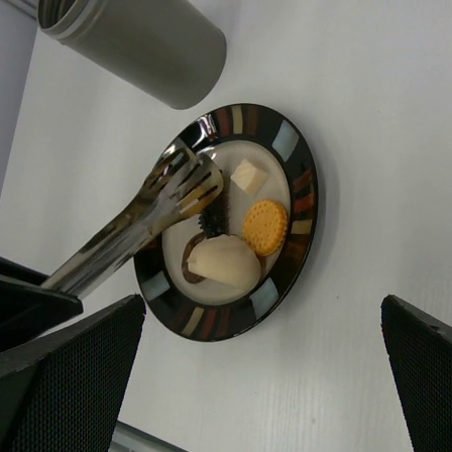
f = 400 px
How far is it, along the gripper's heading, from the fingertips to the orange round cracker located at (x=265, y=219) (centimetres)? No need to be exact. Something like 15cm.
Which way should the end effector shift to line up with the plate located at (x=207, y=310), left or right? The answer is left.
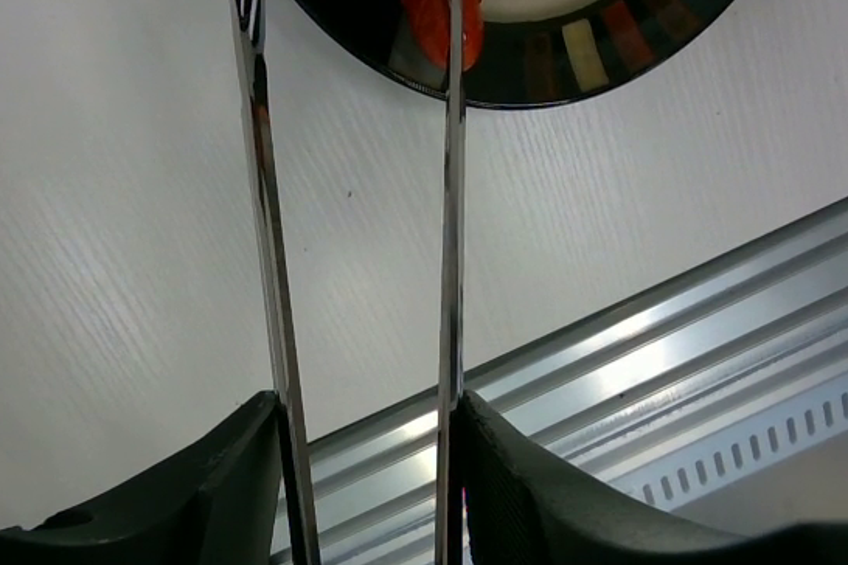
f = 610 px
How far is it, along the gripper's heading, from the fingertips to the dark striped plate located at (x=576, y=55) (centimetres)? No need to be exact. Something like 16cm.
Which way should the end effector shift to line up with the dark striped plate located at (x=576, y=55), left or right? The answer is right.
